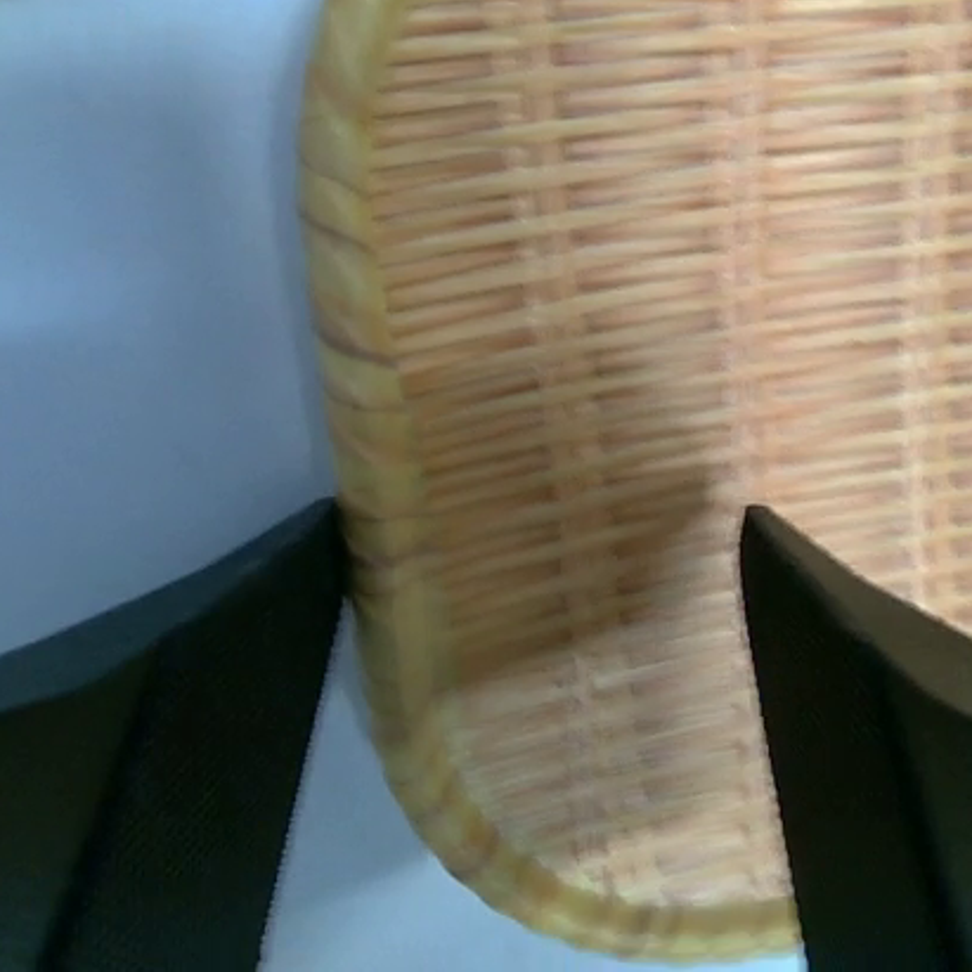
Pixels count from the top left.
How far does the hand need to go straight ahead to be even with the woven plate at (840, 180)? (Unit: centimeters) Only counting the approach direction, the woven plate at (840, 180) is forward of the fingertip plane by 3.0 cm.
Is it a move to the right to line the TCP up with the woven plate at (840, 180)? Yes
